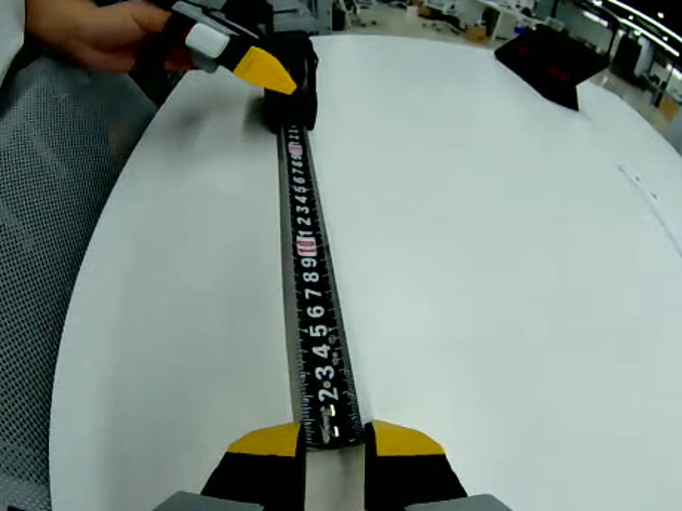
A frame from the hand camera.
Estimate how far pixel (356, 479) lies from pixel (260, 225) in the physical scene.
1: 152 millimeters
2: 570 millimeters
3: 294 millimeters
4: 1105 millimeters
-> 1
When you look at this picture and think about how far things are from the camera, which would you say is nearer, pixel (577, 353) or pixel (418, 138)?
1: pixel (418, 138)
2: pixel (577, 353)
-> 2
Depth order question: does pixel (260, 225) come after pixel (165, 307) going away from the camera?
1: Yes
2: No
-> 1
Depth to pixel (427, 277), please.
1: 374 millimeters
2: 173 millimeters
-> 2
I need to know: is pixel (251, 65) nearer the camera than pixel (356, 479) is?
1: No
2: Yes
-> 1
